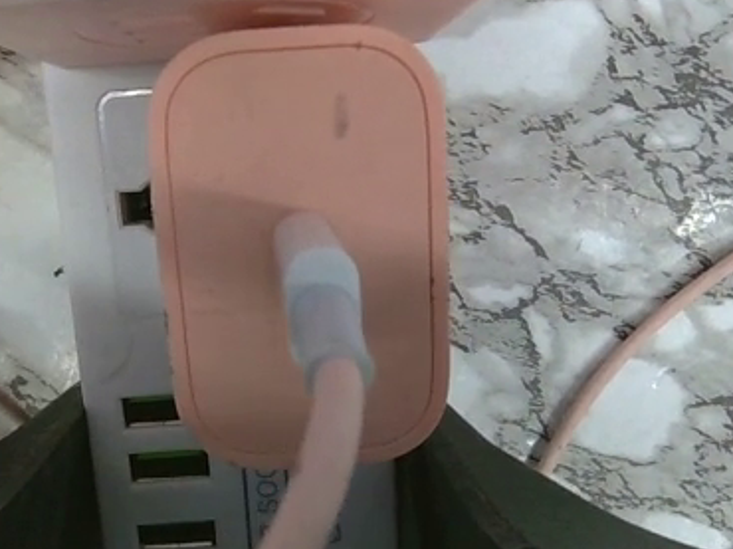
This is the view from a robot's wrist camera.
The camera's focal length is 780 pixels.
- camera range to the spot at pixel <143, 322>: 10.9 centimeters.
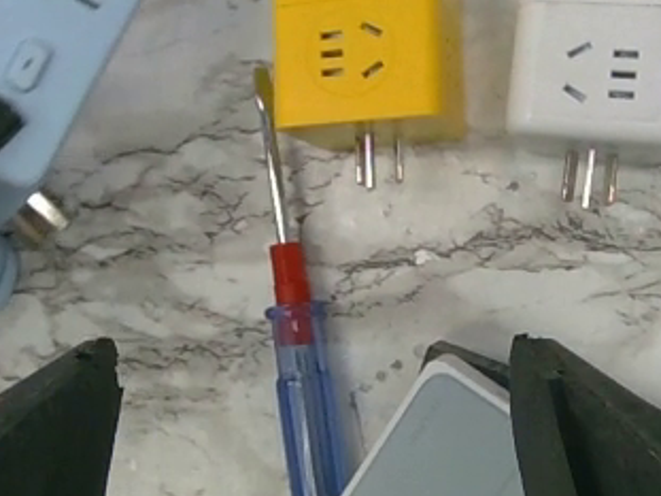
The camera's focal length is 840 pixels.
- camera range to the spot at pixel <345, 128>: 29.3 centimeters.
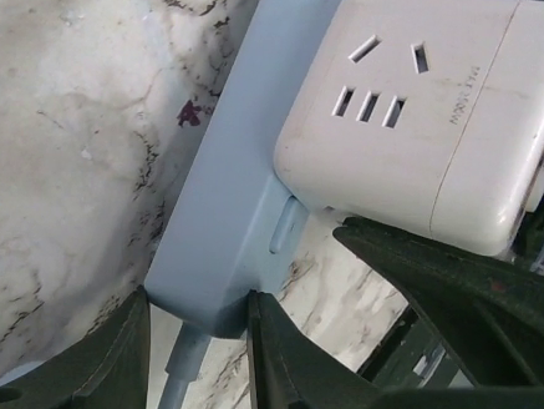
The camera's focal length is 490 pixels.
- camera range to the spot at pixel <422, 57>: 12.0 centimeters.
